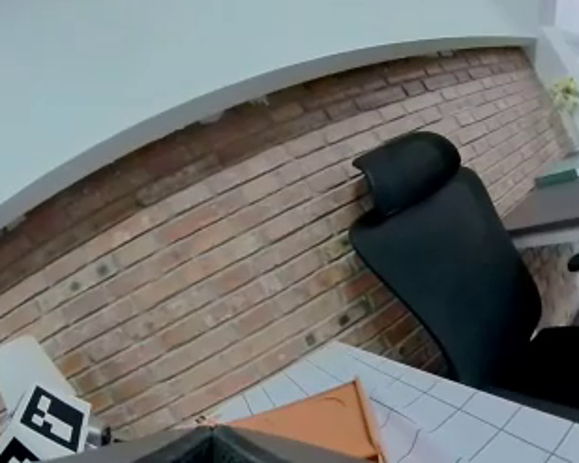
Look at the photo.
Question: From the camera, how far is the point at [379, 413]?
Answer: From the lens, the point at [379, 413] is about 37.8 centimeters away.

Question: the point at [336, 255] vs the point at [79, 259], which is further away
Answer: Depth comparison of the point at [336, 255] and the point at [79, 259]: the farther is the point at [336, 255].

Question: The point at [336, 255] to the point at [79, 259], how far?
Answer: The direct distance between the point at [336, 255] and the point at [79, 259] works out to 68.7 centimeters.

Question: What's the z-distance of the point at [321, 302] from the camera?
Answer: Looking through the camera, the point at [321, 302] is about 75.7 centimeters away.

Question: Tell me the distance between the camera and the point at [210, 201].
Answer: The point at [210, 201] lies at roughly 72.2 centimeters from the camera.

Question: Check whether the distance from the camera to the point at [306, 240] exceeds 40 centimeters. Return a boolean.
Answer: true

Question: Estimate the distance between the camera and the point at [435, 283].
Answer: The estimated depth of the point at [435, 283] from the camera is 69.2 centimeters.

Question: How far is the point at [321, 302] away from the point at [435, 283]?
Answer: The vector from the point at [321, 302] to the point at [435, 283] has a length of 29.3 centimeters.

